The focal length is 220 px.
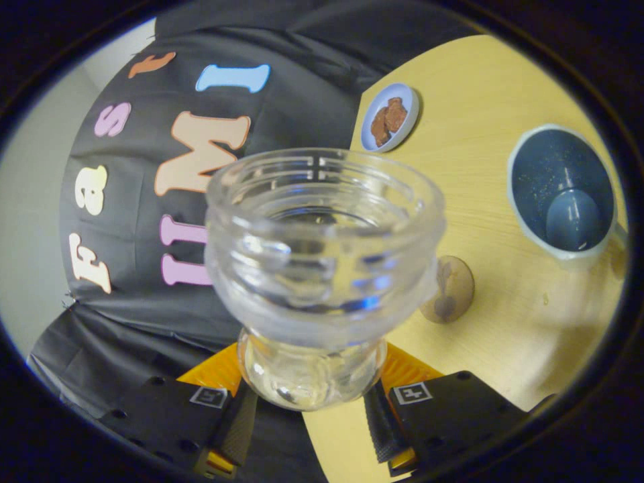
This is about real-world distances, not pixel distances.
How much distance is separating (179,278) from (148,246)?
18.8cm

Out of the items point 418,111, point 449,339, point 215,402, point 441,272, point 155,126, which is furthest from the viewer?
point 155,126

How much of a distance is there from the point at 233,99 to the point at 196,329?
102.7 centimetres

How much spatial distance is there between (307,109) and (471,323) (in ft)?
2.571

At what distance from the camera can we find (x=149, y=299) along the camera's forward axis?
67.7cm

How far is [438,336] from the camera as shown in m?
0.199

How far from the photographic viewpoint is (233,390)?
0.070m

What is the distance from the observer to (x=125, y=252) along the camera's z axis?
61.0 centimetres

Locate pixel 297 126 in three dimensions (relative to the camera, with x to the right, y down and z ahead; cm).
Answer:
(-7.7, -43.9, 63.5)

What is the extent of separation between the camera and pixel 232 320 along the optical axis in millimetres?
762

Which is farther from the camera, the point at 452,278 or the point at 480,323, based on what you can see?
the point at 452,278

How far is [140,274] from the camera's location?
2.124ft

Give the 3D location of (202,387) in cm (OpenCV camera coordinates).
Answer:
(-5.0, 7.0, 6.2)

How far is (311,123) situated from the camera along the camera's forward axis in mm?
637

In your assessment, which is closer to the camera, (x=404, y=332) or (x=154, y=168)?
(x=404, y=332)

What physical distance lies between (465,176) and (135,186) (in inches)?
36.27

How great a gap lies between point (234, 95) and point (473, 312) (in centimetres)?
89.3

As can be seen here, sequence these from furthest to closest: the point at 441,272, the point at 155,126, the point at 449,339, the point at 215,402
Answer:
the point at 155,126
the point at 441,272
the point at 449,339
the point at 215,402

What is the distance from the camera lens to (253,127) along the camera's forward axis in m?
0.613

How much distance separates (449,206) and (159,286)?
94.2cm

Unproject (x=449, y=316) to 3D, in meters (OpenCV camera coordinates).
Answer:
(0.139, 0.091, 0.195)

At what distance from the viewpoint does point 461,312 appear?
18.3 cm

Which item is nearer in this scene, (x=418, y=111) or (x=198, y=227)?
(x=418, y=111)
